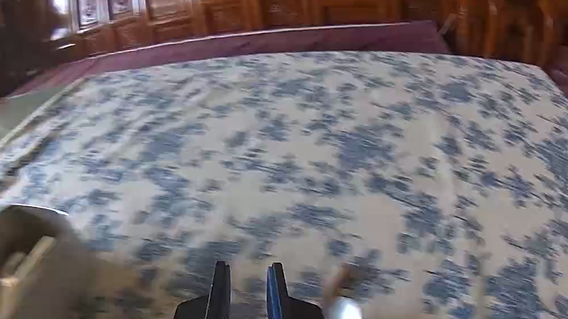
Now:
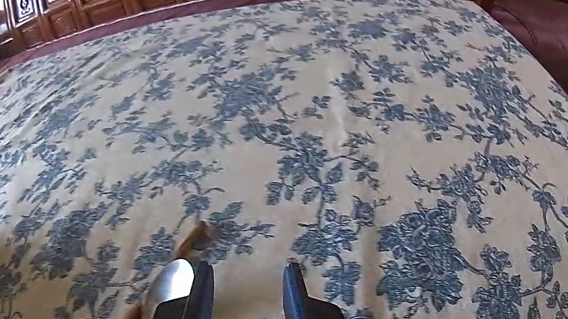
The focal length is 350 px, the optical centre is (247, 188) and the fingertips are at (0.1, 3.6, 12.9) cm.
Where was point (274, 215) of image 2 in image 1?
[406, 262]
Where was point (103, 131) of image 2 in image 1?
[222, 163]
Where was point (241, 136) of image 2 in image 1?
[368, 189]
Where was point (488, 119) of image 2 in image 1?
[558, 189]
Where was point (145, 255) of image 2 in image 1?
[295, 290]
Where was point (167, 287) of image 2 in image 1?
out of view
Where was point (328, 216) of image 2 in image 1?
[448, 266]
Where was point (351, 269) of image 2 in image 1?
[468, 309]
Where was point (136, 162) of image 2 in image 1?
[268, 200]
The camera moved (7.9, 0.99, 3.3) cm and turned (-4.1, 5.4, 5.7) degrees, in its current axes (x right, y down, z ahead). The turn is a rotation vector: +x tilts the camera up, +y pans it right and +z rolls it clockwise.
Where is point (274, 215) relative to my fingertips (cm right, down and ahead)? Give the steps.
Same point in image 1: (406, 262)
Lens distortion: too large to triangulate
Depth by eye ~ 20.5 cm
Right of the camera = (x - centre x) * depth / focal length = (274 - 247) * 20.5 / 350 = 1.6 cm
Down from the camera = (y - centre y) * depth / focal length = (215 - 188) * 20.5 / 350 = 1.6 cm
Offset = (right, down, depth) - fingertips = (1.6, 1.6, 20.5) - (0.1, 3.6, 12.9) = (1.5, -2.0, 7.6) cm
Would the fingertips close on that exact spot? no
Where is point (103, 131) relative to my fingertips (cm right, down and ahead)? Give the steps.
Same point in image 1: (222, 163)
Lens distortion: too large to triangulate
Depth by eye ~ 32.1 cm
Right of the camera ~ -14.2 cm
Down from the camera ~ -5.7 cm
Offset = (right, down, depth) - fingertips = (-14.2, -5.7, 32.1) - (0.1, 3.6, 12.9) = (-14.3, -9.3, 19.2) cm
Would the fingertips close on that exact spot? no
